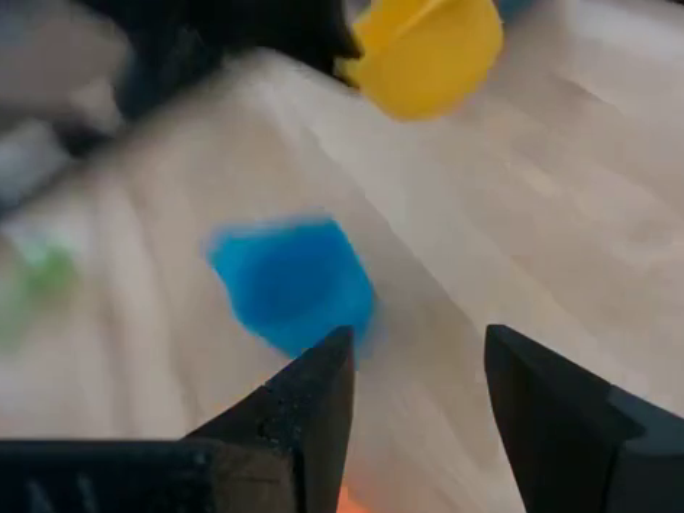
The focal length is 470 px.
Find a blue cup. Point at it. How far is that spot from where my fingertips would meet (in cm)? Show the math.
Where the fingertips would meet: pixel (418, 343), depth ≈ 10.9 cm
Blue cup: pixel (289, 268), depth ≈ 29.6 cm
Ahead = object depth - fingertip depth = 29.6 - 10.9 = 18.7 cm
Right of the fingertips ≈ -6.3 cm
Down from the fingertips ≈ -1.5 cm
Total distance = sqrt(ahead^2 + right^2 + down^2) = sqrt(18.7^2 + (-6.3)^2 + (-1.5)^2) = 19.8 cm
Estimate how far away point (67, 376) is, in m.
0.42
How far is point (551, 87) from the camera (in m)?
0.39
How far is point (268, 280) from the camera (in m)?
0.29
